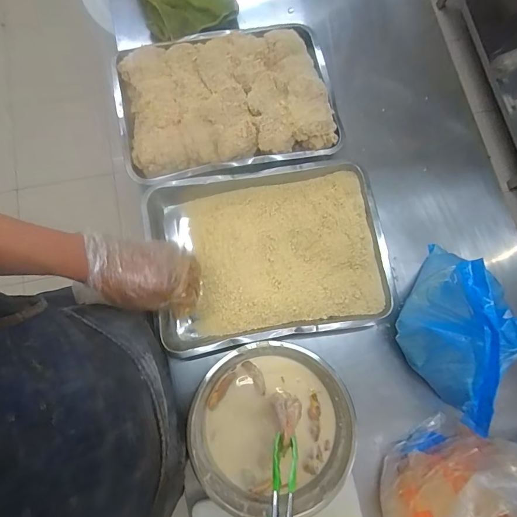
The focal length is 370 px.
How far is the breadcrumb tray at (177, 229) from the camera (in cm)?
61.3
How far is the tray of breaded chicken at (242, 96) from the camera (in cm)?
65.7
